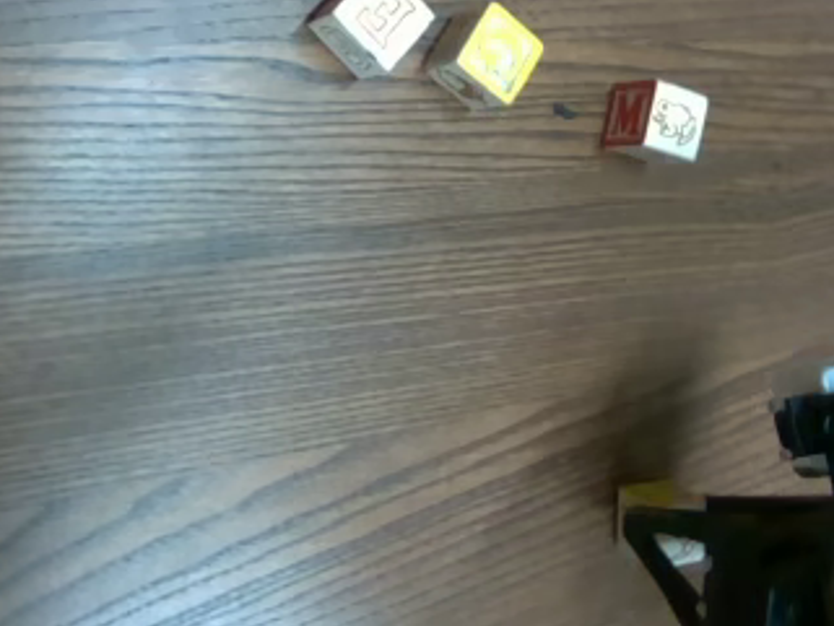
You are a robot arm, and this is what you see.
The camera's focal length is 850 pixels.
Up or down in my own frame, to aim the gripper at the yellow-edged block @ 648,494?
Go down.

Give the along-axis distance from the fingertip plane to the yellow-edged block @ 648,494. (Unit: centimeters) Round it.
25 centimeters or so.

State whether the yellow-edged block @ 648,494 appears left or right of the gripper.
Confirmed: right.

